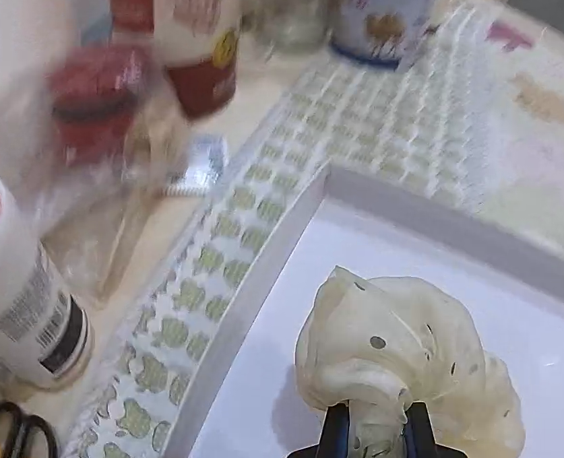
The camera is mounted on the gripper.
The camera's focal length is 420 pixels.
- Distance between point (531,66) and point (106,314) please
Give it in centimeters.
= 60.4
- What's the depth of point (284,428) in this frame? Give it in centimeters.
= 18.3
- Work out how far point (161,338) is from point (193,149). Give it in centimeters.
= 14.8
